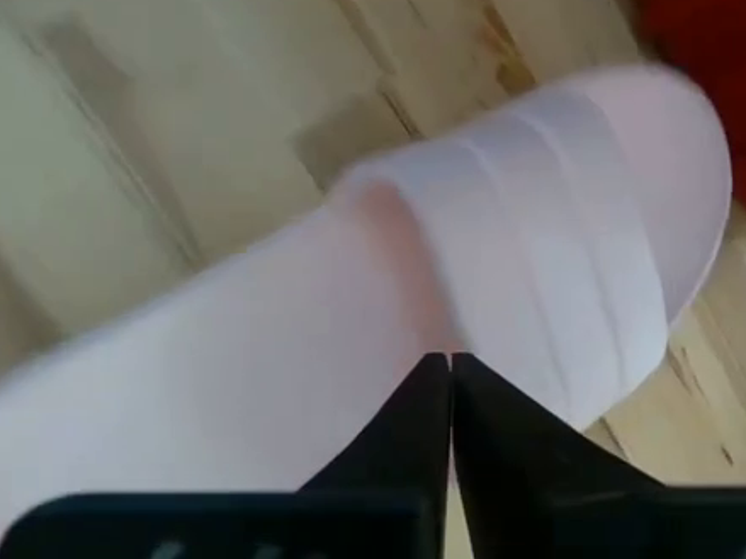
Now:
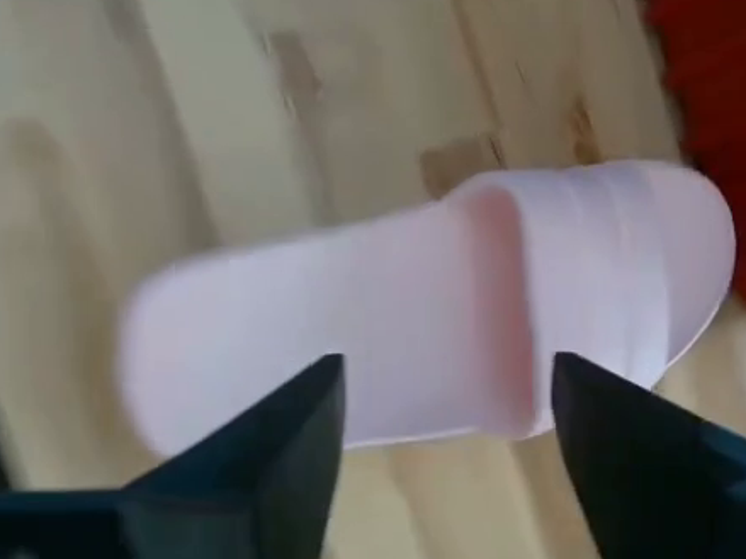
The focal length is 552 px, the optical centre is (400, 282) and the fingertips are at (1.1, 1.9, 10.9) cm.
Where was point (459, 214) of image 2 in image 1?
[350, 217]
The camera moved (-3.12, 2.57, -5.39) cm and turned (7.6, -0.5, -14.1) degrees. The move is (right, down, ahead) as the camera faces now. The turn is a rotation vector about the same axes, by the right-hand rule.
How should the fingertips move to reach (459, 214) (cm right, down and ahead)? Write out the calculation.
Match in image 1: (350, 217)
Lens distortion: small
Corrected for the turn = (350, 217) rotated by (-7.6, 0.5, 14.1) degrees = (363, 280)
Shift in x = 363 − 459 = -96 px
Pixels from centre = 363 − 400 = -37 px
Depth = (focal length × move right − pixels from centre × move ahead) / shift = (552 × (-3.12) − (-37) × (-5.39)) / (-96) = (-1722.24 − 199.43) / (-96) = -1921.67 / (-96) = 20.0 cm
Right of the camera = (x − centre x) × depth / focal length = (459 − 400) × 20.0 / 552 = 2.1 cm
Down from the camera = (y − centre y) × depth / focal length = (214 − 282) × 20.0 / 552 = -2.5 cm
Offset = (right, down, depth) − fingertips = (2.1, -2.5, 20.0) − (1.1, 1.9, 10.9) = (1.0, -4.4, 9.1) cm
Is that point where the fingertips would close? no
